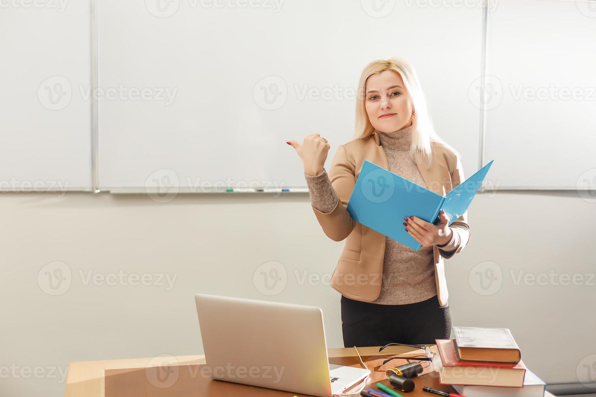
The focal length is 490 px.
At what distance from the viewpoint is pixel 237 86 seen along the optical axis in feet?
7.75

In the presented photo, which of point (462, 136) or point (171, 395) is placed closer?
point (171, 395)

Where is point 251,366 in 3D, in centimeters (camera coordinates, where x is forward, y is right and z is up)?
(113, -11, -39)

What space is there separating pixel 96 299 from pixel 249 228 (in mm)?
791

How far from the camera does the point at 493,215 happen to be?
2.64 meters

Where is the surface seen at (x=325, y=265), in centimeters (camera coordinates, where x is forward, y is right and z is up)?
(251, 14, -34)

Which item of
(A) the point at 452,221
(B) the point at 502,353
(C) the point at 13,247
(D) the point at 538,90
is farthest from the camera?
(D) the point at 538,90

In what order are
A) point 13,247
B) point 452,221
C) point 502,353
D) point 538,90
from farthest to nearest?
point 538,90 → point 13,247 → point 452,221 → point 502,353

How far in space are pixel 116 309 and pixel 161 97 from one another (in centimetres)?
103

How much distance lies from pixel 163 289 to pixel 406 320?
1.28m

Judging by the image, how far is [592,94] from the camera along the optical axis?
8.78 feet

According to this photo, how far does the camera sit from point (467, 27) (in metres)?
2.54

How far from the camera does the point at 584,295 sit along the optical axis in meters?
2.74

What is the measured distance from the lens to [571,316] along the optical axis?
8.99 feet

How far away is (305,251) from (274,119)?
0.68 m

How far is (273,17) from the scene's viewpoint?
2.37 metres

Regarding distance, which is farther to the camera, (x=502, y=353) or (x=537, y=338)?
(x=537, y=338)

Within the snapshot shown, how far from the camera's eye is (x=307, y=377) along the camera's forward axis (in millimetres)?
1082

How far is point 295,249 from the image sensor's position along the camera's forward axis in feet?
8.13

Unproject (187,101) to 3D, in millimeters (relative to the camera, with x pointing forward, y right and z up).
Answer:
(2322, -526, 462)

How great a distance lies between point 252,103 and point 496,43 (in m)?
1.32

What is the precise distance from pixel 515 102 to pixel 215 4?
163 cm

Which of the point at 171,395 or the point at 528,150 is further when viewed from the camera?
the point at 528,150
